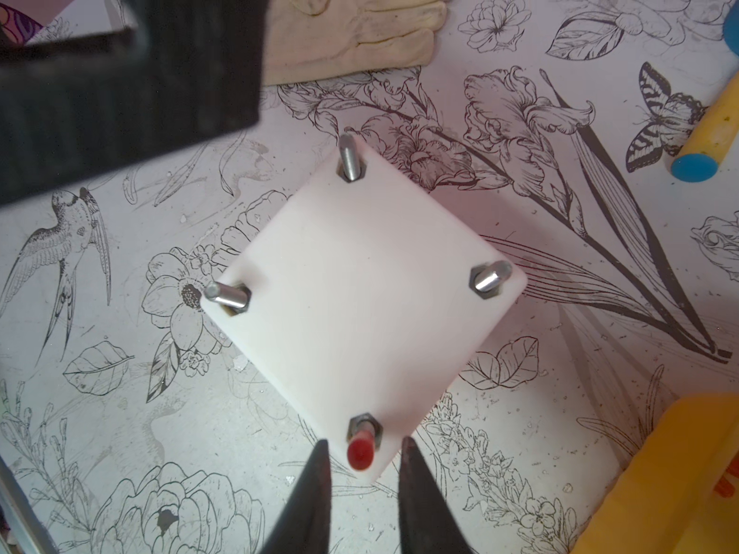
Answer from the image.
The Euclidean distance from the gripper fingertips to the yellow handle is 0.32 metres.
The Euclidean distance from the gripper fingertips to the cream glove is 0.32 metres.
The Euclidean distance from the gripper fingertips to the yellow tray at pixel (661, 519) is 0.18 metres.
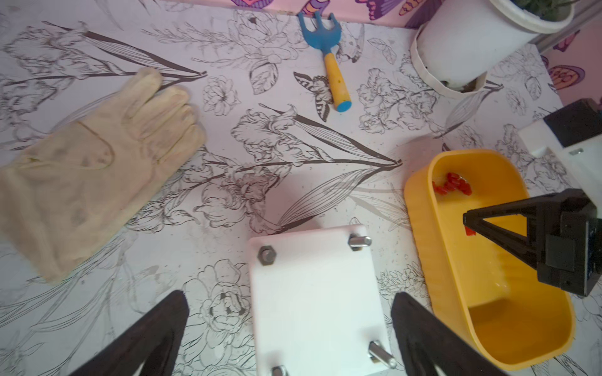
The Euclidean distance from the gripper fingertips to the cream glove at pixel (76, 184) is 0.30 metres.
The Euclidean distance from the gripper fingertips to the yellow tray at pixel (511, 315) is 0.41 metres.
